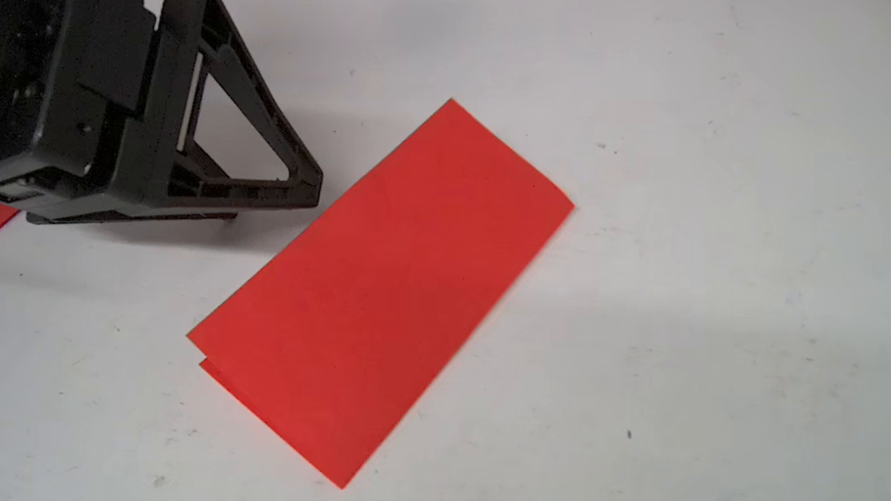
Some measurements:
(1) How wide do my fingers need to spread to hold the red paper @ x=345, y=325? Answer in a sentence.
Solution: I'd say 7.3cm.
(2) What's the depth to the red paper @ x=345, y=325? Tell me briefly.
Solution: Maybe 20.8cm.
